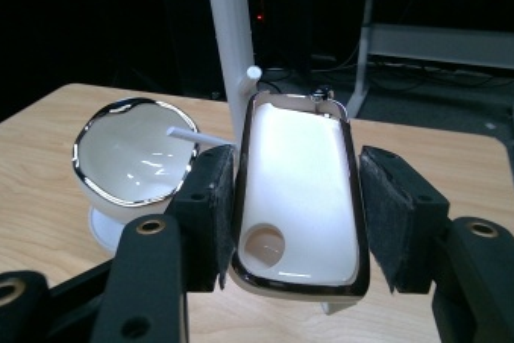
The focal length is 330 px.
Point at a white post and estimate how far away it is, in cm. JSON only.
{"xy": [232, 47], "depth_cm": 18.1}
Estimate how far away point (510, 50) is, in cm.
137.4
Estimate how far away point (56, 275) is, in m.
0.34
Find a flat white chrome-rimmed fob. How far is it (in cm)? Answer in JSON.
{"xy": [293, 161], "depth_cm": 9.2}
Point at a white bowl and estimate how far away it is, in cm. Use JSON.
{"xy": [135, 149], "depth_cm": 38.4}
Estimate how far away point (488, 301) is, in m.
0.05
